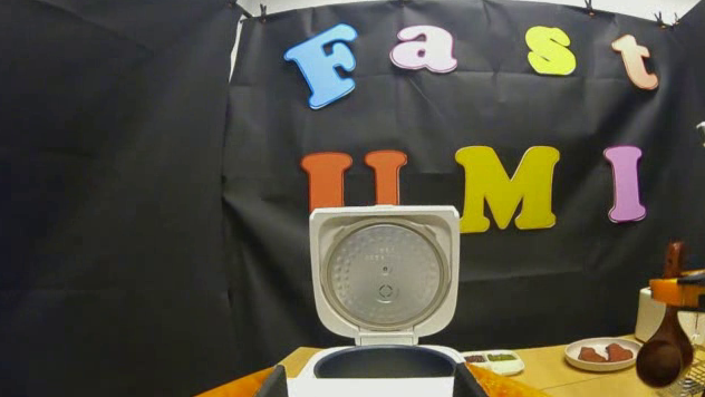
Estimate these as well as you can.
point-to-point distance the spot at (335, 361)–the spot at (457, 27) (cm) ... 127
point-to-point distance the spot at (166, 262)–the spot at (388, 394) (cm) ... 84
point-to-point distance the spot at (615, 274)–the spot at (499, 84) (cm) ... 86
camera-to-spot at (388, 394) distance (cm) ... 30
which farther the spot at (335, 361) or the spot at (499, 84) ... spot at (499, 84)
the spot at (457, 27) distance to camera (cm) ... 115
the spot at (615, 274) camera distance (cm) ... 96
